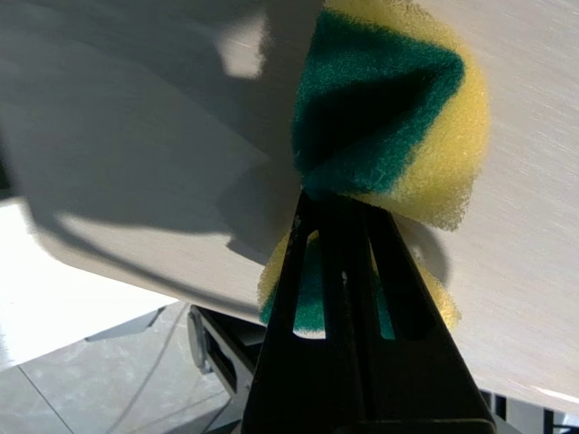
Quick one: depth of pixel column 175, row 383? Measure in m.
Answer:
1.45 meters
Report the depth value at pixel column 217, row 414. Measure in m.
Answer:
1.56 meters
Estimate how far from the lens pixel column 22, row 301 is. Measure in m.
Answer:
0.25 meters
Distance of pixel column 97, row 388 from camera < 2.9 meters? (yes/no)
Answer:
Yes
How far does pixel column 158, row 385 lie from the point of view of this shot? Measure in m.
Answer:
1.42 meters
What's the depth to pixel column 111, row 421? Measure in m.
Answer:
1.40 meters
what depth is pixel column 59, row 283 at
Measure in m.
Answer:
0.25 meters
